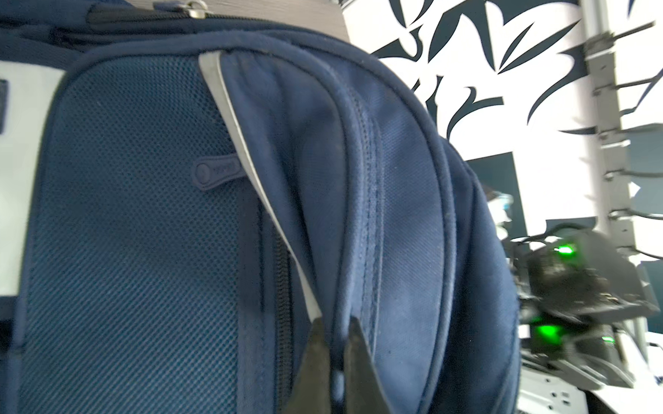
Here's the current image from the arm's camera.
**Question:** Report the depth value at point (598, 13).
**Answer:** Around 414 millimetres.

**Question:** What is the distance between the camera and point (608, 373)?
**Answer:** Around 238 millimetres.

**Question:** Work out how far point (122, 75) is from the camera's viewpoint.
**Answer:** Around 104 millimetres.

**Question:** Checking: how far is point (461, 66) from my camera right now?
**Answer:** Around 571 millimetres.

